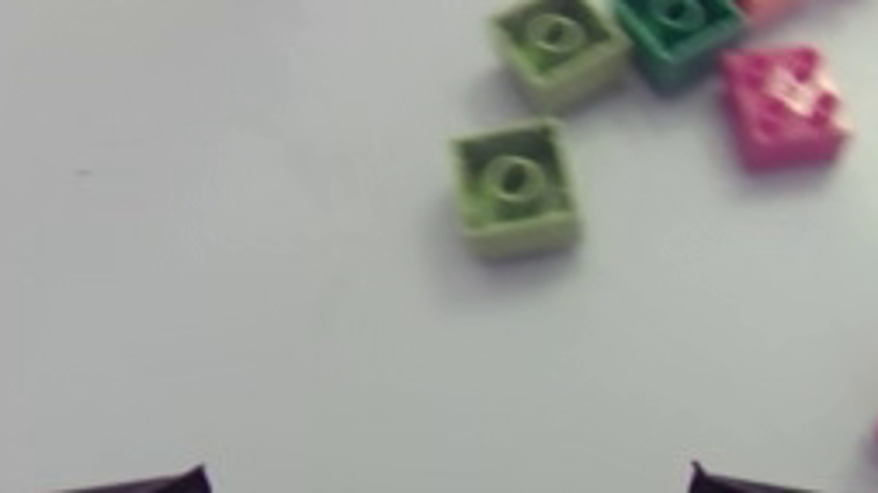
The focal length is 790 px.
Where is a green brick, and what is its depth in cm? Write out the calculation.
Location: (515, 171)
Endpoints: (503, 130), (525, 253)
Span in pixels = sqrt((525 - 503)^2 + (253 - 130)^2) = 125 px
True span: about 3.6 cm
Depth = focal length * true span / span in pixels = 790 * 3.6 / 125 = 22.8 cm
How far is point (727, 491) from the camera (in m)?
0.093
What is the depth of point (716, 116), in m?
0.232
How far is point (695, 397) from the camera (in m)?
0.205
